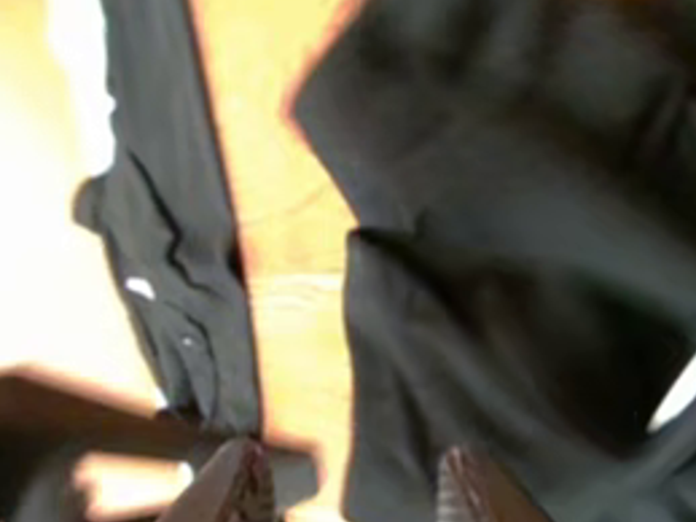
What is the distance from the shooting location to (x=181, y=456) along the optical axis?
0.208 m

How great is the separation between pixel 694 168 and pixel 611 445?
7.6 cm

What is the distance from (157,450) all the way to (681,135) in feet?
0.505

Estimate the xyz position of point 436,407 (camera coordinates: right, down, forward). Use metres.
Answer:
(0.028, 0.046, 0.282)

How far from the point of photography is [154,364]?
2.664 feet

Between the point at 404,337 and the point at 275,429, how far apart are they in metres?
0.374

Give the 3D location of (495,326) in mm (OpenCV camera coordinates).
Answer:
(42, 18, 252)

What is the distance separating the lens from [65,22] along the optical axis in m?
0.842

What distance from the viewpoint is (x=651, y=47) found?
232mm

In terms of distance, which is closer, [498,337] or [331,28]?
[498,337]

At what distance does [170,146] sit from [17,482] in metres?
0.469

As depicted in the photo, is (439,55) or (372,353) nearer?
(439,55)

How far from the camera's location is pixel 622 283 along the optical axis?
9.12 inches

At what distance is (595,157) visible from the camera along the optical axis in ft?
0.765

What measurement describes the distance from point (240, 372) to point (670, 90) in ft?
1.583

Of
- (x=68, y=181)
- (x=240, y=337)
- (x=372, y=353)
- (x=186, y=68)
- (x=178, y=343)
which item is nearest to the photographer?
(x=372, y=353)

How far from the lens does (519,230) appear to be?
0.251 meters

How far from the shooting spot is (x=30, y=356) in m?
0.907

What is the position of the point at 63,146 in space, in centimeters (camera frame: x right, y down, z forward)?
(-30.4, -12.3, 92.6)

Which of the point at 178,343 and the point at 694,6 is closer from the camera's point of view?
the point at 694,6

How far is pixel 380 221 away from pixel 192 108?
1.076 feet

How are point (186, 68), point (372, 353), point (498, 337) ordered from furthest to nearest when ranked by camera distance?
point (186, 68) > point (372, 353) > point (498, 337)

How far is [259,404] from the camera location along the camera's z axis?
0.656 meters
